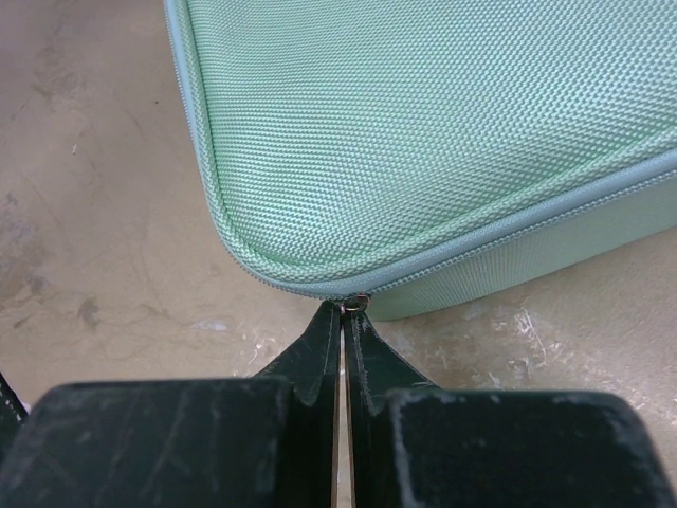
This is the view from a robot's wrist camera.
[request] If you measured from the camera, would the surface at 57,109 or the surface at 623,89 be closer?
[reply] the surface at 623,89
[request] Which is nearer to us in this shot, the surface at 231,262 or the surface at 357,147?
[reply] the surface at 357,147
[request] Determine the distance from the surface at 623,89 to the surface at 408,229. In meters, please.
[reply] 0.063 meters
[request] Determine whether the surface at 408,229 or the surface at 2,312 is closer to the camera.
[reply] the surface at 408,229
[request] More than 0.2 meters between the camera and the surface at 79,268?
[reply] yes
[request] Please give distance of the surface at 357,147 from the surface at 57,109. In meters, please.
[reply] 0.328 meters
